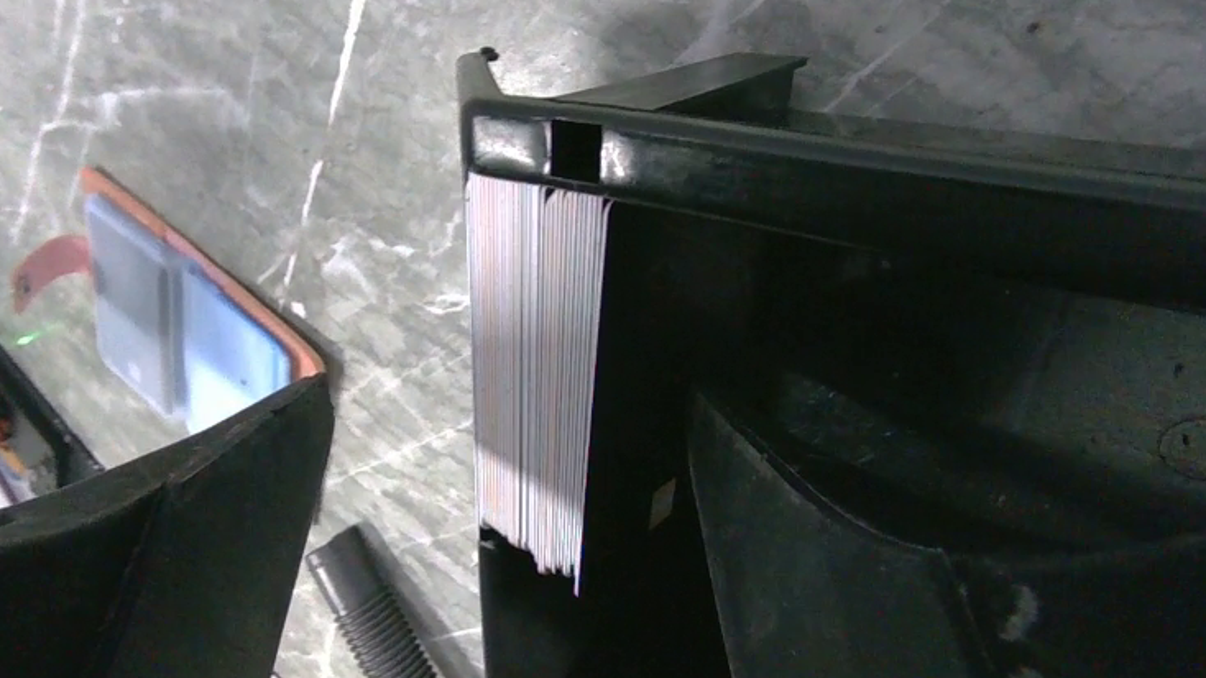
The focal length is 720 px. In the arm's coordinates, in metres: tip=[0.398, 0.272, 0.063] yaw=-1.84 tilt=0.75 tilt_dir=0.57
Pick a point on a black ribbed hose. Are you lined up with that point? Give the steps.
Black ribbed hose: at (357, 591)
Where the gripper would land if lowered straight down: (616, 318)
Error right in the image ≈ -0.103 m
Error up in the image ≈ -0.139 m
Image right, in the arm's axes = (cos(yaw), sin(yaw)) = (cos(-1.84), sin(-1.84)) = (-0.266, -0.964)
Image up, in the arm's axes = (-sin(yaw), cos(yaw)) = (0.964, -0.266)
Move = error right × image right + error up × image up = -0.103 × (-0.266, -0.964) + (-0.139) × (0.964, -0.266) = (-0.107, 0.136) m
New position = tip + move = (0.398, 0.272) + (-0.107, 0.136) = (0.291, 0.408) m
Distance to move = √((-0.107)² + 0.136²) = 0.173 m
Lined up (within 0.02 m)? 0.173 ≥ 0.02, so no
